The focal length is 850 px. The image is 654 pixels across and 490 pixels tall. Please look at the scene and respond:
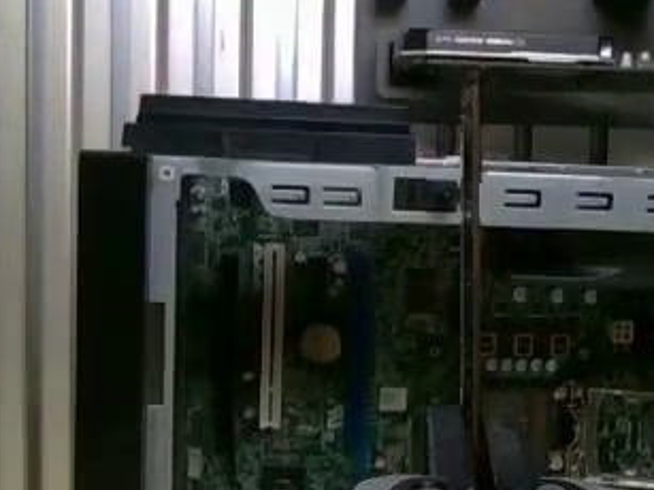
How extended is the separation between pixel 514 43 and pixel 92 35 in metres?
0.20

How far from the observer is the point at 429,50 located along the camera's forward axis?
13.12 inches

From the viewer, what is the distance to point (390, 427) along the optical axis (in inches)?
16.43

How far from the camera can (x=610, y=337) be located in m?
0.41

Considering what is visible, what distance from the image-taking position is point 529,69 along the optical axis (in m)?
0.34

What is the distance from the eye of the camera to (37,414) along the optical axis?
429 millimetres

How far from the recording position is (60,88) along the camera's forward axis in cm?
40.8

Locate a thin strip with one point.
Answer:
(471, 243)

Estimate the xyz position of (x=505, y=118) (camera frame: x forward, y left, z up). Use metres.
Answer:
(0.411, -0.089, 0.063)

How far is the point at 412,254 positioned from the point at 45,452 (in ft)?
0.67

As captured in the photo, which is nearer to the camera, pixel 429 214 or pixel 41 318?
pixel 429 214

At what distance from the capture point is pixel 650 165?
0.41m

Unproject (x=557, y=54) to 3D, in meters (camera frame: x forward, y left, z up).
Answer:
(0.331, -0.093, 0.077)

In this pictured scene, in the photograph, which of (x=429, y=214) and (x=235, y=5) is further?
(x=235, y=5)

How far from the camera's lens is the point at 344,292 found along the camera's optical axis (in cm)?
40.8

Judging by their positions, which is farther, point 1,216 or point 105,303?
point 1,216

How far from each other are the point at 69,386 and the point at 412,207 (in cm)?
24.5

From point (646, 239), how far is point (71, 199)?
0.27 m
